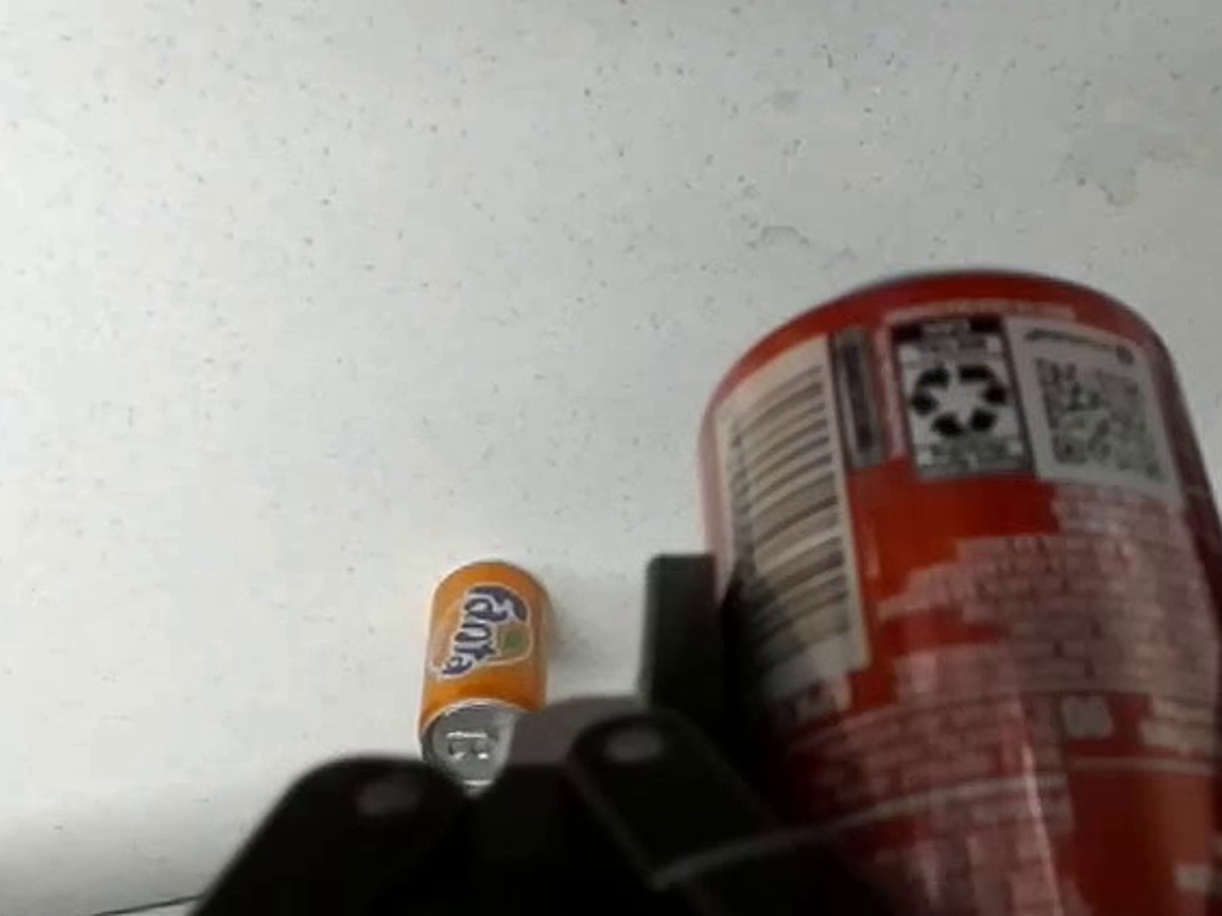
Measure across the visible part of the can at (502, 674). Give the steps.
Actual size ≈ 5.3 cm
Endpoints: (426, 667), (544, 678)
Apparent size = sqrt((544 - 426)^2 + (678 - 667)^2) = 119 px
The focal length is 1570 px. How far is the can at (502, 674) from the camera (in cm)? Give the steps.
Depth = focal length * actual size / apparent size = 1570 * 5.3 / 119 = 69.9 cm
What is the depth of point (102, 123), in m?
0.636
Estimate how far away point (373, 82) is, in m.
0.634
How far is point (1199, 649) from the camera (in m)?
0.143
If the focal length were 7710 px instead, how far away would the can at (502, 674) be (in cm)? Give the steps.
Depth = focal length * actual size / apparent size = 7710 * 5.3 / 119 = 343.4 cm
